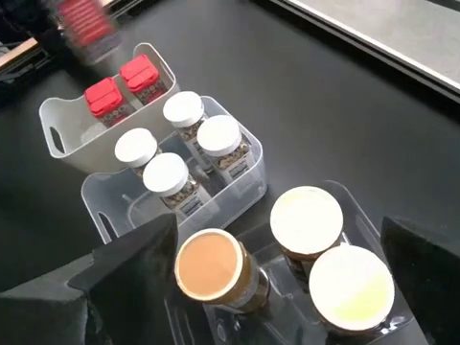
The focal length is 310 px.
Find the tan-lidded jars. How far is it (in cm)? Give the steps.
Pixel: (306, 219)
Edges: (281, 248), (342, 218)
Size in pixels = sqrt((342 - 281)^2 + (248 - 218)^2) = 68 px
True size ≈ 5.3 cm
Depth = focal length * true size / size in pixels = 310 * 5.3 / 68 = 24.2 cm
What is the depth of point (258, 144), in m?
0.34
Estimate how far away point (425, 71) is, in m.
0.41
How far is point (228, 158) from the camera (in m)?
0.33
